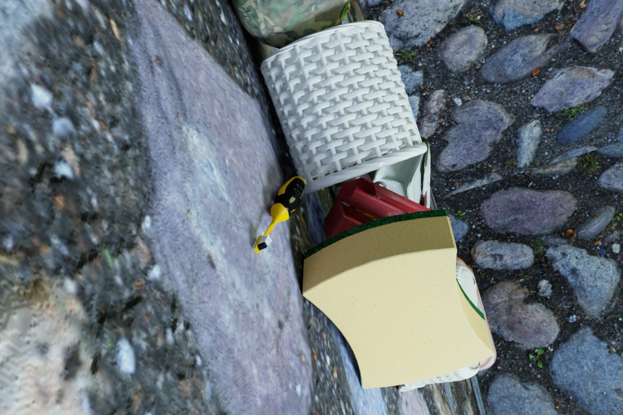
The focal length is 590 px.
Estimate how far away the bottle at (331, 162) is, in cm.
103.4
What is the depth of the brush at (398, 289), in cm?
80.0
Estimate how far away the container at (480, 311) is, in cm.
110.4
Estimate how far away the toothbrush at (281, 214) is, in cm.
70.0
